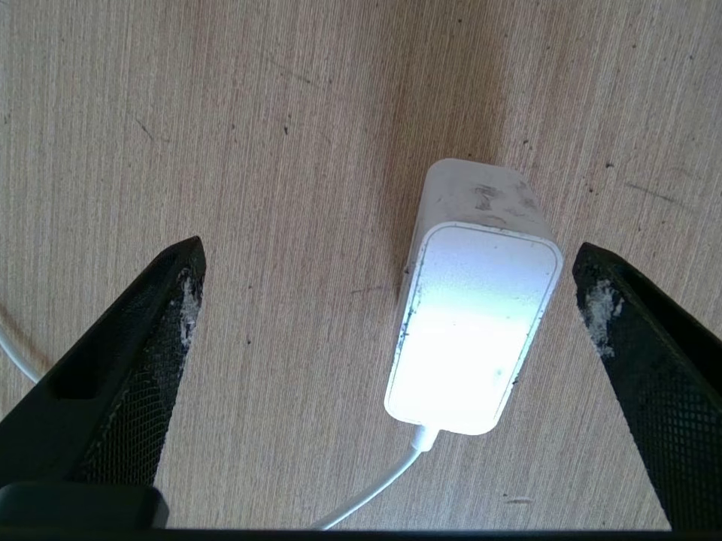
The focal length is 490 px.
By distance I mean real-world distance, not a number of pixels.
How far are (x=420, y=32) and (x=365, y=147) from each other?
0.038m

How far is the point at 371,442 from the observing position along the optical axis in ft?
0.592

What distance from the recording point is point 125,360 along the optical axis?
7.8 centimetres

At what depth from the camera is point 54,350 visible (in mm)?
181

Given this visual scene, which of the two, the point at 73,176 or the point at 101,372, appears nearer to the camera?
the point at 101,372

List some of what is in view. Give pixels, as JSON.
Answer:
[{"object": "adapter", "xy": [472, 324]}]

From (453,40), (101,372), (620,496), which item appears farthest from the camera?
(620,496)

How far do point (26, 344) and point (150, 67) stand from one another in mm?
114

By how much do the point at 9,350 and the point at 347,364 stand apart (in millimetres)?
128

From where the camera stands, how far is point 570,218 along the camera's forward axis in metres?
0.158

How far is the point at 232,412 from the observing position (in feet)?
0.595

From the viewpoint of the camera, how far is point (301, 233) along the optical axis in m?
0.165

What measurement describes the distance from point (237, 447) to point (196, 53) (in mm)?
140

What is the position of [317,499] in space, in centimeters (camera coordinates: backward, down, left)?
(-18.8, 8.9, 1.7)

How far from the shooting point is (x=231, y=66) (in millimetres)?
155

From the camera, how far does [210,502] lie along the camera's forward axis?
0.627 ft

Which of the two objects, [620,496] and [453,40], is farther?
[620,496]

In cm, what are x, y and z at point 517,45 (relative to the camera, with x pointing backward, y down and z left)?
(-14.9, -6.8, -4.7)
